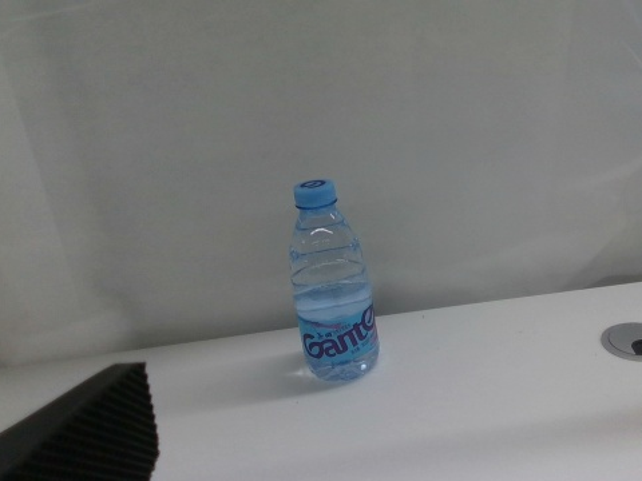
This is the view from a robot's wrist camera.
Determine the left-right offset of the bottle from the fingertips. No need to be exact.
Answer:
Left: 5 centimetres.
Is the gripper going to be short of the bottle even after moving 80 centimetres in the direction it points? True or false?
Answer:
False.
